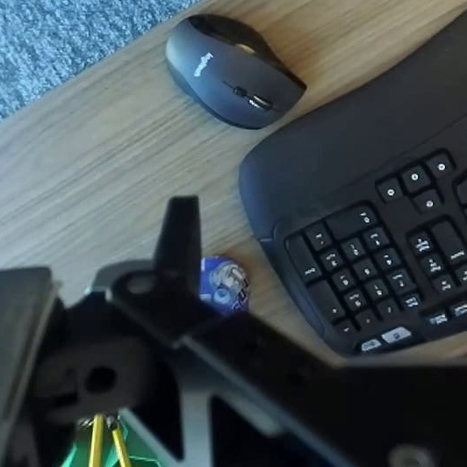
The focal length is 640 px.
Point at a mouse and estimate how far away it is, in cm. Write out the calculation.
Location: (229, 73)
Endpoints: (181, 22), (278, 118)
Size in the image = √((278 - 181)² + (118 - 22)²) = 136 px
Real size ≈ 10.0 cm
Depth = focal length · real size / size in the image = 640 · 10.0 / 136 = 47.1 cm
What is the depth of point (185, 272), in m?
0.124
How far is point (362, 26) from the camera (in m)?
0.478
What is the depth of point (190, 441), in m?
0.100
